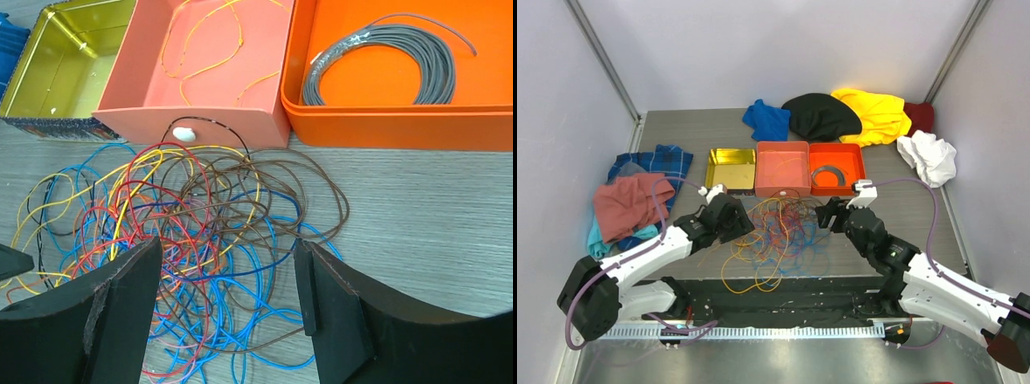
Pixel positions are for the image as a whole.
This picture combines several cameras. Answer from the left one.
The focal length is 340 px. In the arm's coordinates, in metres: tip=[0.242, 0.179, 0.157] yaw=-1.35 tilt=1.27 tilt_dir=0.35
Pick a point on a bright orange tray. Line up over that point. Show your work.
Bright orange tray: at (391, 126)
Where the gripper would land: (300, 291)
Gap right in the picture ≈ 0.082 m
Gap up in the picture ≈ 0.109 m
Picture right, in the arm's axes = (cos(yaw), sin(yaw)) = (cos(-1.35), sin(-1.35)) = (0.219, -0.976)
Picture up, in the arm's axes = (-sin(yaw), cos(yaw)) = (0.976, 0.219)
Move = gap right * picture right + gap up * picture up = 0.082 * (0.219, -0.976) + 0.109 * (0.976, 0.219) = (0.124, -0.056) m
Target = tip + move = (0.242, 0.179) + (0.124, -0.056) = (0.366, 0.123) m
Distance to move = sqrt(0.124^2 + (-0.056)^2) = 0.136 m
Lined up already (within 0.02 m)? 0.136 >= 0.02, so no
